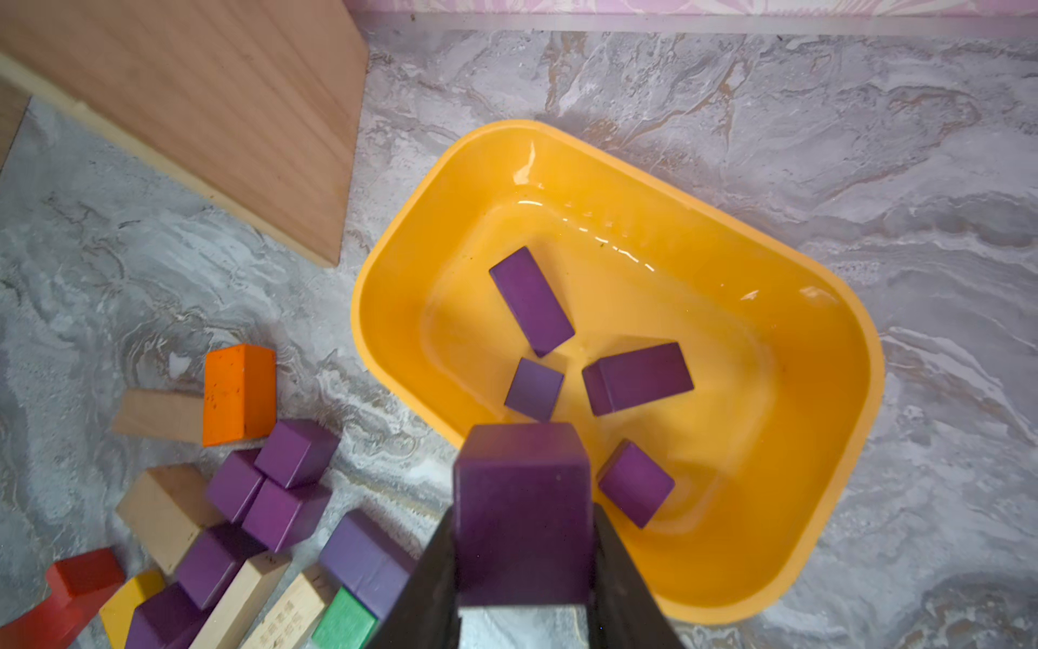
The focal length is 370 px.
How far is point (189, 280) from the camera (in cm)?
30.3
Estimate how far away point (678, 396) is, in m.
0.227
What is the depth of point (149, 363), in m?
0.289
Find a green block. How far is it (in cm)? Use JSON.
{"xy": [347, 625], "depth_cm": 21.1}
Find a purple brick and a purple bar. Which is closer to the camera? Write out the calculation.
Purple brick: at (524, 528), depth ≈ 7.7 cm
Purple bar: at (517, 273), depth ≈ 23.7 cm
Depths: 7.7 < 23.7
Closer to the camera: purple brick
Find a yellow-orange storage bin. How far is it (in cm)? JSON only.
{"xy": [657, 271], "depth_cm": 24.3}
